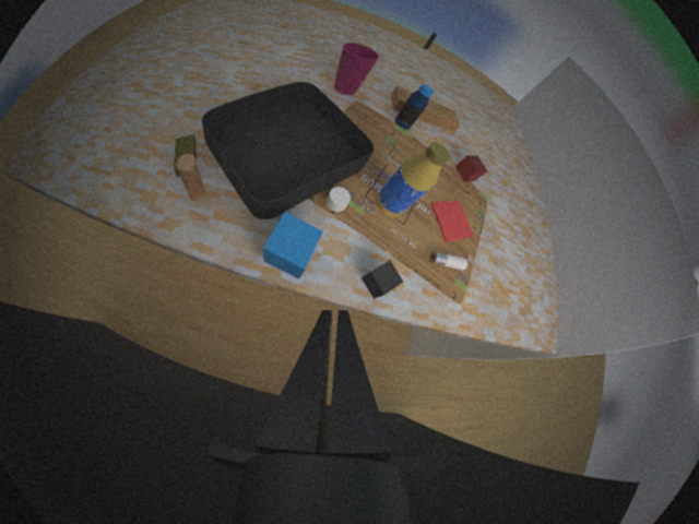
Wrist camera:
> In the actual world, the tray at pixel (284, 146) is how far from the bottle at pixel (412, 180), in cm?
21.8
> Quick one: depth of the battery at pixel (448, 260), in cm?
39.4
> what is distance of the tray at pixel (284, 146) to the camera
Answer in cm.
37.6
> Compute the depth of the cube at pixel (292, 245) in camera coordinates. Answer in cm.
28.4
> The cube at pixel (292, 245) to the cap at pixel (338, 199), how far, in cm?
11.4
> What's the z-distance of the block at pixel (382, 280) from the camera, in cm?
32.9
